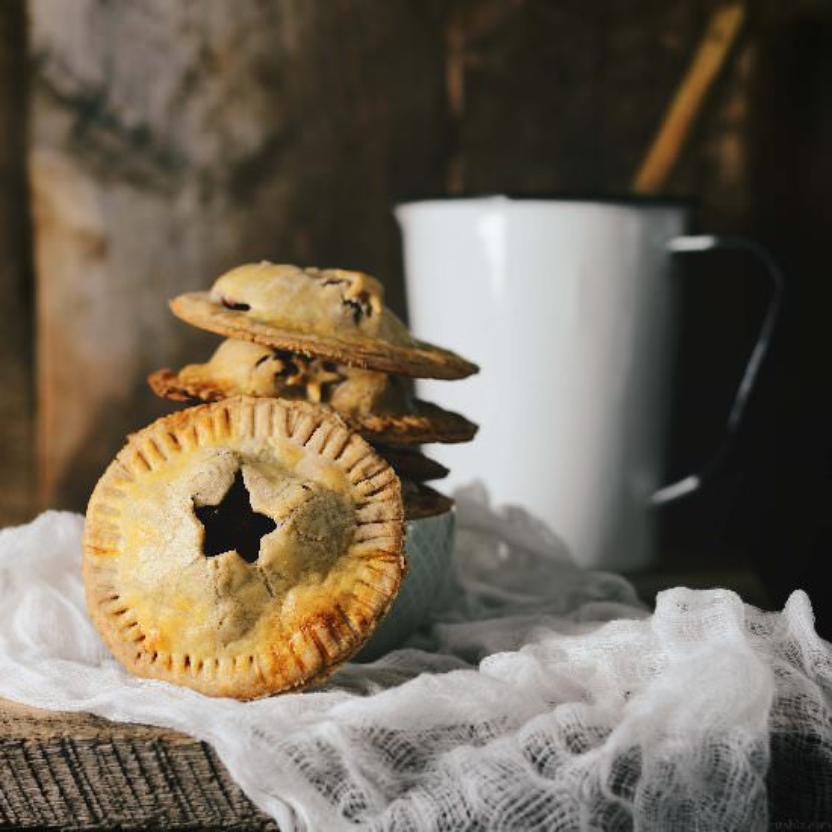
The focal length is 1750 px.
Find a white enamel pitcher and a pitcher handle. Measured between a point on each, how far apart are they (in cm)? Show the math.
White enamel pitcher: at (565, 354), depth ≈ 72.6 cm
Pitcher handle: at (754, 359), depth ≈ 74.7 cm
Difference across the image ≈ 8.3 cm
Depth difference = 74.7 - 72.6 = 2.1 cm
Total distance = √(difference across the image² + depth difference²) = √(8.3² + 2.1²) = 8.6 cm
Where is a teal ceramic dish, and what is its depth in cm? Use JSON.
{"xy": [416, 583], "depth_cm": 59.0}
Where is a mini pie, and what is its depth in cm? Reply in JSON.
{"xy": [316, 384], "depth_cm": 58.5}
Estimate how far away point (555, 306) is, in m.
0.722
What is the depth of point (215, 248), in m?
0.877
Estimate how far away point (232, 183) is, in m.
0.876
